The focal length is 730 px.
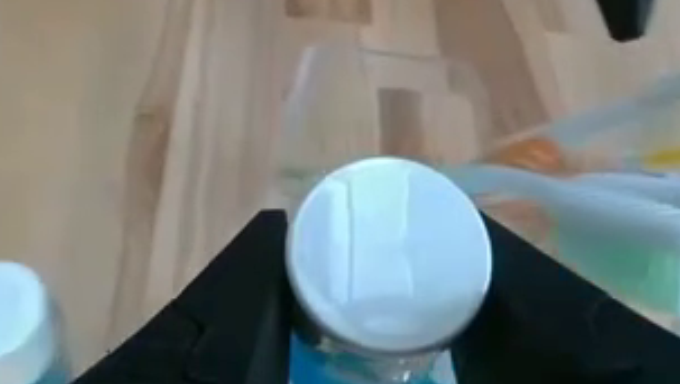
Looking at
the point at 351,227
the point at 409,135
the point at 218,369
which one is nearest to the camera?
the point at 218,369

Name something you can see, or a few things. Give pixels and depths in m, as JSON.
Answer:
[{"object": "small blue white-capped tube", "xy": [384, 252], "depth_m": 0.082}]

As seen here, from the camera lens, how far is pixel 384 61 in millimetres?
335

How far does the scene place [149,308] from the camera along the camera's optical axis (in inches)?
9.90

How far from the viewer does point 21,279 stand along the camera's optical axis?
15.4cm

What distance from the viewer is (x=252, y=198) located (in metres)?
0.283

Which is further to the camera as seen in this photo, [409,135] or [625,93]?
[625,93]

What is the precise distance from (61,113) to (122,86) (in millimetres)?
28

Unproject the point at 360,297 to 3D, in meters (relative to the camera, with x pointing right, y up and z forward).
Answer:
(0.002, -0.011, 0.080)

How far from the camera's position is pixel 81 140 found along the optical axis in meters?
0.285

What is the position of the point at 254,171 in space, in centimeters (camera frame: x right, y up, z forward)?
(-3.4, 0.9, 29.0)

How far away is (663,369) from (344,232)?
1.35 inches

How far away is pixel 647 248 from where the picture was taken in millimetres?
116

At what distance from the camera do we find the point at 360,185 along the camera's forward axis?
0.280 ft

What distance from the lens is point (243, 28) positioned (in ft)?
1.093

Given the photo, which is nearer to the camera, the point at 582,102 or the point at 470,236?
the point at 470,236

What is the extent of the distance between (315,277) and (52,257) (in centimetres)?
20.1

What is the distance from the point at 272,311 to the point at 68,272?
0.654 ft
